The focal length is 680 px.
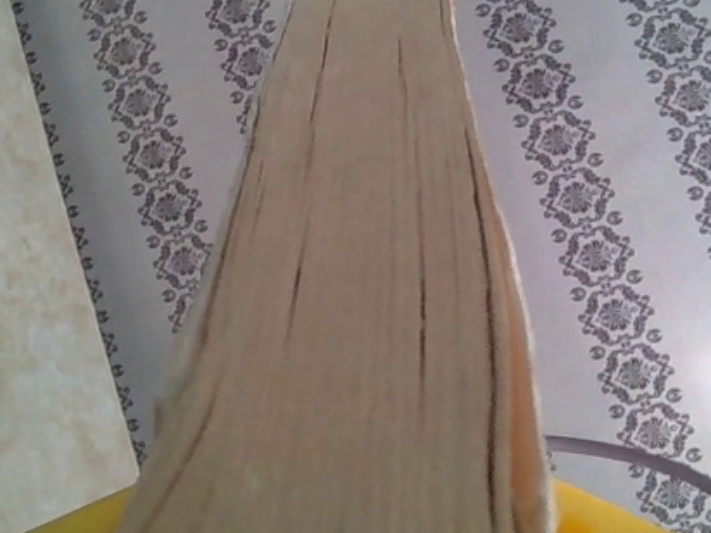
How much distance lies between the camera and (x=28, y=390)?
51.8 centimetres

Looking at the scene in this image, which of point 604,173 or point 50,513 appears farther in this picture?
point 604,173

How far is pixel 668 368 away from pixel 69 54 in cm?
70.2

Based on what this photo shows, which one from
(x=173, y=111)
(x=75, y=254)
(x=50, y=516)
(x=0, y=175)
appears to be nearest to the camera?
(x=50, y=516)

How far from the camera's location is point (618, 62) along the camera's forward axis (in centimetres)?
65.6

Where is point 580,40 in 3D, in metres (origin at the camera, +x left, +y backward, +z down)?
(-0.222, -0.659, -0.223)

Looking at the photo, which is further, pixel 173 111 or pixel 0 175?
pixel 173 111

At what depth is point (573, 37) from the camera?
0.66 metres

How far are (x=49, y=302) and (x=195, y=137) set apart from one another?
23.6cm

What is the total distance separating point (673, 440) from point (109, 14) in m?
0.73

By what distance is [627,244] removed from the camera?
661 mm

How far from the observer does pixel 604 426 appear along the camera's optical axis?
670mm

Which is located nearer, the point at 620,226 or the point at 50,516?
the point at 50,516

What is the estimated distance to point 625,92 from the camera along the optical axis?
65.6 cm

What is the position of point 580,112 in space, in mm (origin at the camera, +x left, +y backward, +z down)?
(-221, -661, -151)

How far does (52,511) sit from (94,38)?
0.49m

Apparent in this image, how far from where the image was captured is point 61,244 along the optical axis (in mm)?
622

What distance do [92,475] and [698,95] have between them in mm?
649

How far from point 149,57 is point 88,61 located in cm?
6.9

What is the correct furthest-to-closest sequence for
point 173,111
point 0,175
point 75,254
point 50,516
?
point 173,111 > point 75,254 > point 0,175 > point 50,516

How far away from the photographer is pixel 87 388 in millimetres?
597

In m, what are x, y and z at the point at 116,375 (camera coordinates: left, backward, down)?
(0.255, -0.726, 0.115)

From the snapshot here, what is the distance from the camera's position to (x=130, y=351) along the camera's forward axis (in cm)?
72.3
